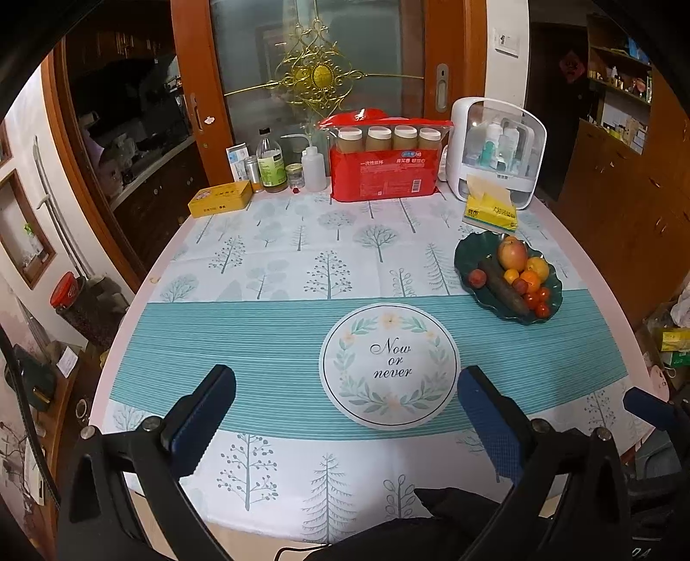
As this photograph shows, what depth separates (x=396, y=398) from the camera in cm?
32.7

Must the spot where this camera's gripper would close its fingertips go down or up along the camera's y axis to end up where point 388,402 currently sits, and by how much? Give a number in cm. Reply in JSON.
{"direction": "down", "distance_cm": 10.9}

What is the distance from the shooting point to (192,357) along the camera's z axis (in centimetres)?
37.9

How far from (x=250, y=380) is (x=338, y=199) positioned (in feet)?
1.629

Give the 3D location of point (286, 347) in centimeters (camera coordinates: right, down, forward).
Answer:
(-8.6, 8.2, 39.0)

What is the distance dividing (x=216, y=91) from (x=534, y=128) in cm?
90.1

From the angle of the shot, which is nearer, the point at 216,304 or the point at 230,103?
the point at 216,304

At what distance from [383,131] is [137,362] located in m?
0.707

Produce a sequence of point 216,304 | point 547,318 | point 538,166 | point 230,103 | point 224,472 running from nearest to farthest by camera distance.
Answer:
1. point 224,472
2. point 547,318
3. point 216,304
4. point 538,166
5. point 230,103

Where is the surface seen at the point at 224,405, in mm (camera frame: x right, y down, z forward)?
(-50, 47, 97)

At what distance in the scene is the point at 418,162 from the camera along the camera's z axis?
22.95 inches

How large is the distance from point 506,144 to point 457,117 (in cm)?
15.9

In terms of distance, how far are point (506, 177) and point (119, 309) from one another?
1966mm

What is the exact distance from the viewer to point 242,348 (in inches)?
15.38

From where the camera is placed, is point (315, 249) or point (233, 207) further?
point (233, 207)

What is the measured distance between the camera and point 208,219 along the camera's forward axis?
674mm

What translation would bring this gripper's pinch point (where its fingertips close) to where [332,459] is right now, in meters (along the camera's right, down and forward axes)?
(-0.013, 0.169, 0.147)

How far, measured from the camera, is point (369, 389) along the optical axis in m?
0.339

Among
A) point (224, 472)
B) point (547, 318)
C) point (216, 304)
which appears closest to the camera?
point (224, 472)

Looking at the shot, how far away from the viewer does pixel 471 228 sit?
22.45 inches

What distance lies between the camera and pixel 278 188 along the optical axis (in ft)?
2.385

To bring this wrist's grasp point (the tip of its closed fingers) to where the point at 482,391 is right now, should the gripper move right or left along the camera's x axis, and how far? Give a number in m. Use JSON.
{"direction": "right", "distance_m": 0.053}

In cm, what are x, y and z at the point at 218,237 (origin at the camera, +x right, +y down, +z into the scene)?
(-31.1, -13.9, 60.3)

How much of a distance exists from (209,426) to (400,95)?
880mm

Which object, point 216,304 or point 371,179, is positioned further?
point 371,179

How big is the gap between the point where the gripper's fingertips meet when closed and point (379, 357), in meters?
0.253

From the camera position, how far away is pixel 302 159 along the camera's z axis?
2.143 ft
